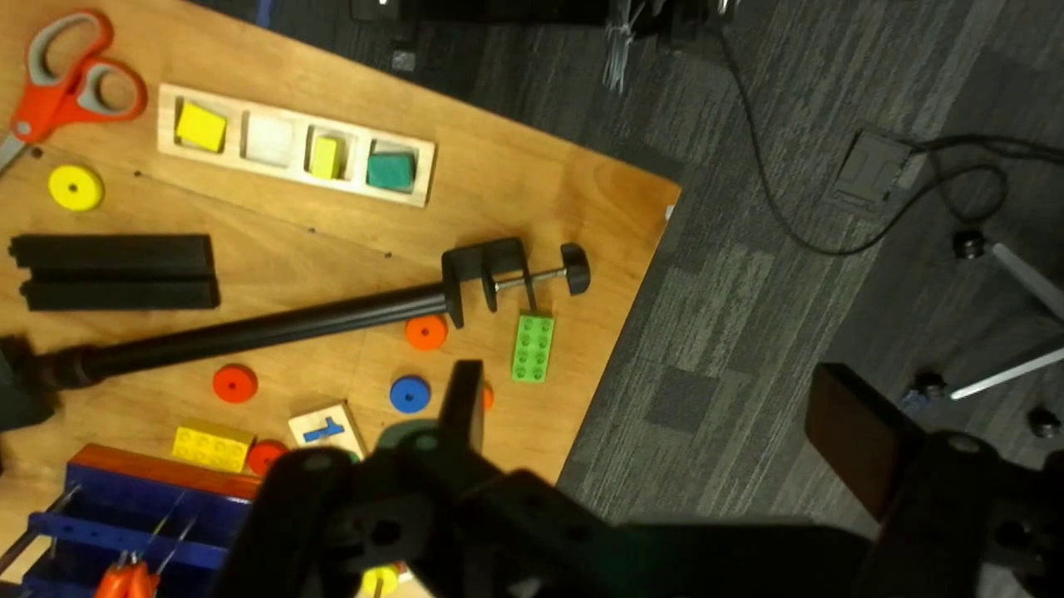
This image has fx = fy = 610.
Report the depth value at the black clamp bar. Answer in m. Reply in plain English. In this image, the depth of the black clamp bar is roughly 0.518 metres.
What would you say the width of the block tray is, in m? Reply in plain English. In reality, the block tray is 0.054 metres wide.
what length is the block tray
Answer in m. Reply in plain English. Lengthwise, the block tray comes in at around 0.212 metres.
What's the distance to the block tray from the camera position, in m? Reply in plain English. The camera sees the block tray at a depth of 0.497 metres.
